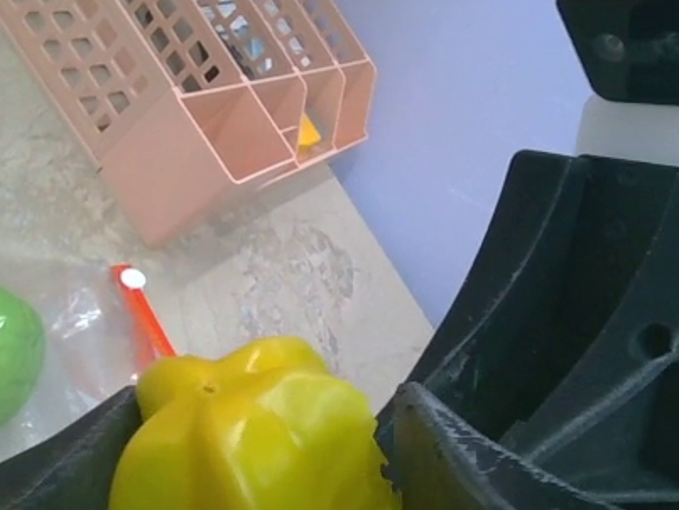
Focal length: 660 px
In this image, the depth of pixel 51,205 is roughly 39.5 cm.
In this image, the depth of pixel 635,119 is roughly 19.5 cm.
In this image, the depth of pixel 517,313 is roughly 18.4 cm.
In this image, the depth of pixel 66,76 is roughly 42.6 cm.
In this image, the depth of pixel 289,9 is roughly 60.5 cm.
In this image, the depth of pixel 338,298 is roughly 59.2 cm.
